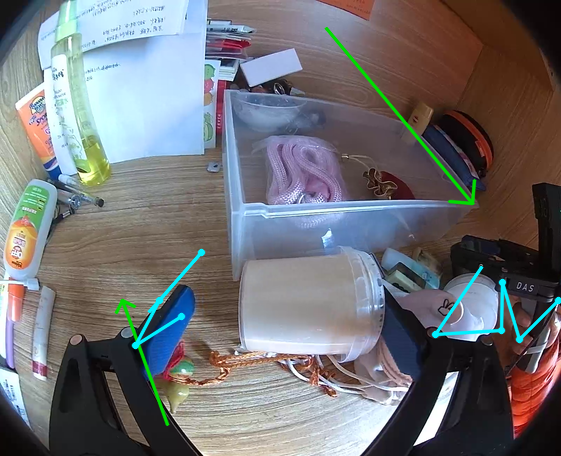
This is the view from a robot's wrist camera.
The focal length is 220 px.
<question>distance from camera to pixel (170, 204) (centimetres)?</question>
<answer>Roughly 18.0 centimetres from the viewpoint.</answer>
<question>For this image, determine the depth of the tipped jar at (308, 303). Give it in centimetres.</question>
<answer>9.5 centimetres or so.</answer>
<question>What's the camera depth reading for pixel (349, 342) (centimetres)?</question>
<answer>Its depth is about 9.0 centimetres.</answer>
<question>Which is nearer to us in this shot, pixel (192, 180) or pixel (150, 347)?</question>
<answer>Pixel (150, 347) is closer.</answer>
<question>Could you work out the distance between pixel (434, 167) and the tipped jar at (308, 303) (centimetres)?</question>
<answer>Looks like 25.0 centimetres.</answer>
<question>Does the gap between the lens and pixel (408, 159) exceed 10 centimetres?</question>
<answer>Yes.</answer>
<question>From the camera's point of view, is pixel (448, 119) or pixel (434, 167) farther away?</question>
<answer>It would be pixel (448, 119).</answer>
